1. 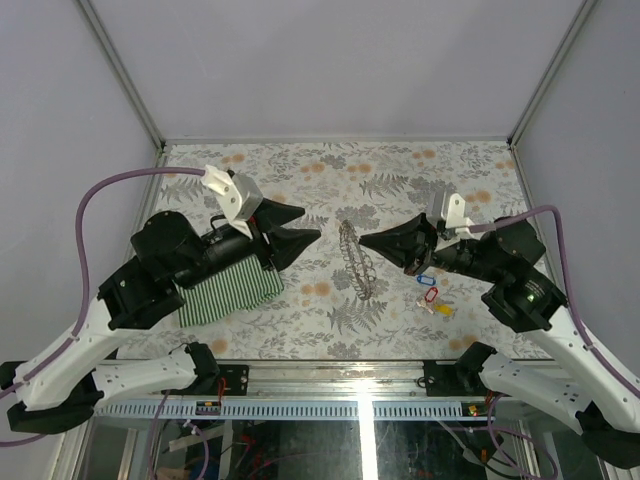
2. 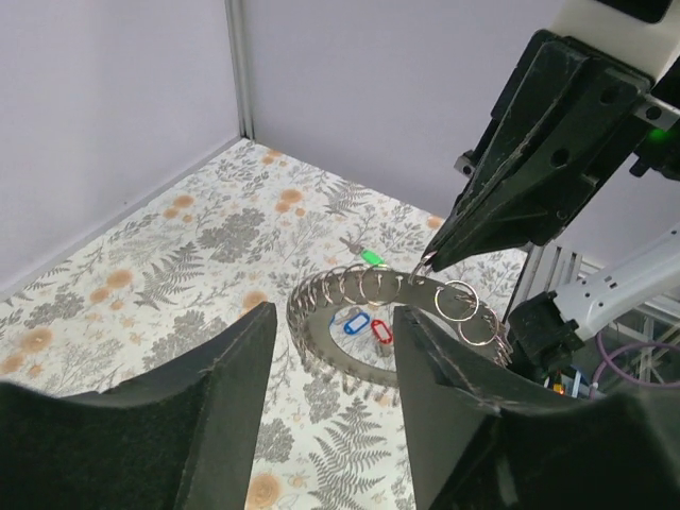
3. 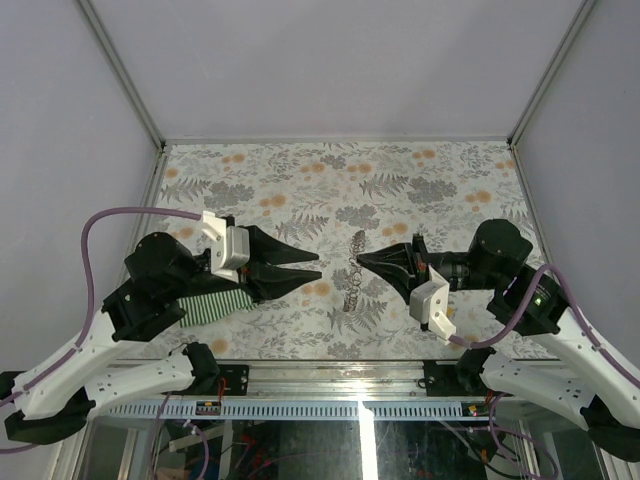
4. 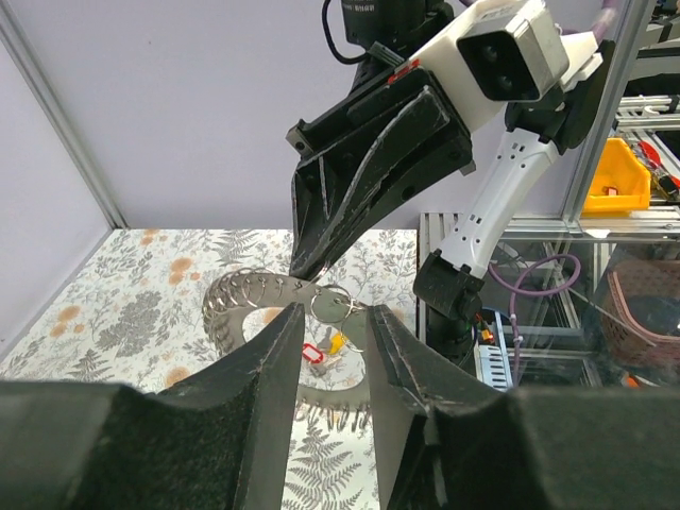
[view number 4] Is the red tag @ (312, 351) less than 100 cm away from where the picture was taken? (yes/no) yes
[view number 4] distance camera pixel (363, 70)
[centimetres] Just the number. 29
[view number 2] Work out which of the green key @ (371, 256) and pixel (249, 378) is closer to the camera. pixel (249, 378)
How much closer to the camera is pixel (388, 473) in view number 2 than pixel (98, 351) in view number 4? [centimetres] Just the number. 18
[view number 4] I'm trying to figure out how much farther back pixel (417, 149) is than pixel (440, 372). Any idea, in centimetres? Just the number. 15
